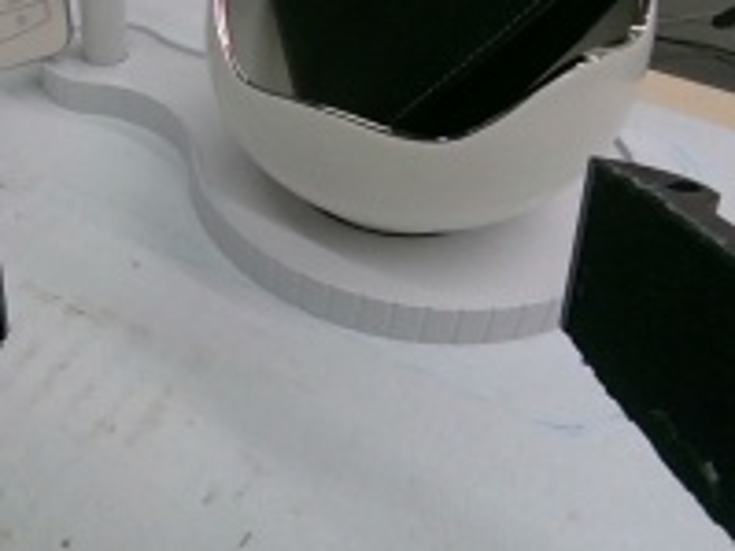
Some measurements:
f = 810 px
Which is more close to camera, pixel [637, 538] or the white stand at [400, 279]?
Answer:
pixel [637, 538]
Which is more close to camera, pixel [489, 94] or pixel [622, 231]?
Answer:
pixel [622, 231]
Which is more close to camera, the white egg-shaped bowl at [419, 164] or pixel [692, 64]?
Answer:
the white egg-shaped bowl at [419, 164]
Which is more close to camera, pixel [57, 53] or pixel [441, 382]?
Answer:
pixel [441, 382]
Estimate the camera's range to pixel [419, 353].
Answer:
24.9cm
